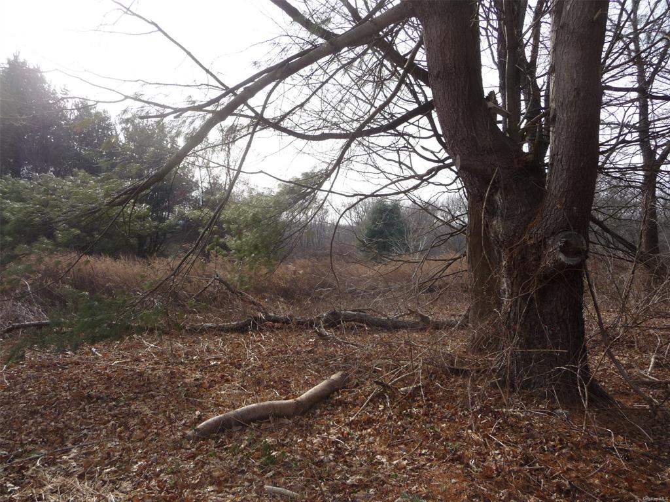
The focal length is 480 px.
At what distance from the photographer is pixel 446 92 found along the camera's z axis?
14.1ft

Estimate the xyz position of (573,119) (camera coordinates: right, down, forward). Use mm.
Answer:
(1837, -1010, 3664)

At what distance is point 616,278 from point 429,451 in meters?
2.70

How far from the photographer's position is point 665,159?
5137 mm

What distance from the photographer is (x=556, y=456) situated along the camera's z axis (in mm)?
3492

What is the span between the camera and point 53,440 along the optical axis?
4199 mm

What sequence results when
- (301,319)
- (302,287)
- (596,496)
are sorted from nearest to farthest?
(596,496)
(301,319)
(302,287)

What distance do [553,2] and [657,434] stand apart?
155 inches

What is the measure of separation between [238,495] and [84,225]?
3.49 meters

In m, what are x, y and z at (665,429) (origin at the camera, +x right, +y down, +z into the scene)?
(2.62, 1.41, 3.77)

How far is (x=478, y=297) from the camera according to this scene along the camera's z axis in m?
5.57

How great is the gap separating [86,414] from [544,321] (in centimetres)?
445

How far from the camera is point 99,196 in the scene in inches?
205

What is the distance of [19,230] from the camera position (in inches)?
242

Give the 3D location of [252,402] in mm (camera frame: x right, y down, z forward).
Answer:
(-834, 1533, 4793)

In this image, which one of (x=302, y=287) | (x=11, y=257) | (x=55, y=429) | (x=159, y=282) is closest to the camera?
(x=55, y=429)

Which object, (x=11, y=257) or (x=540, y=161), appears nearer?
(x=540, y=161)

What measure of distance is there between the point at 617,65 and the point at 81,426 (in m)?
6.69

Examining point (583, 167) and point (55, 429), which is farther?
point (55, 429)

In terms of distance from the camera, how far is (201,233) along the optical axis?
4.90 m

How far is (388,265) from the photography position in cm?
808

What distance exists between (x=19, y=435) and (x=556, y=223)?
198 inches

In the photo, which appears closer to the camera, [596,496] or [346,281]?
[596,496]
